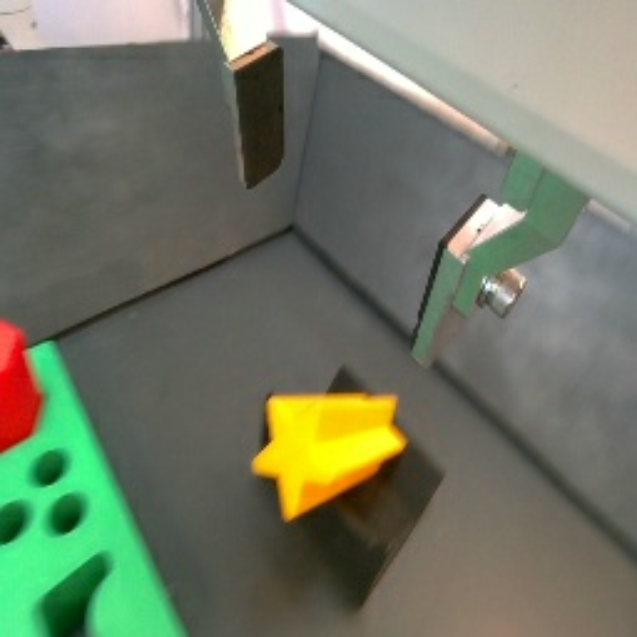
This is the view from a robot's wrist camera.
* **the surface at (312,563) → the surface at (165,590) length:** 11.0 cm
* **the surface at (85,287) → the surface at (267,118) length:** 33.5 cm
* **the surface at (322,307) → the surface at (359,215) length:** 11.6 cm
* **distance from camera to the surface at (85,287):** 40.2 cm
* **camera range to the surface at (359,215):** 53.0 cm
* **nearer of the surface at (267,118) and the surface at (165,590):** The surface at (267,118)
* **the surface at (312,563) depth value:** 30.7 cm
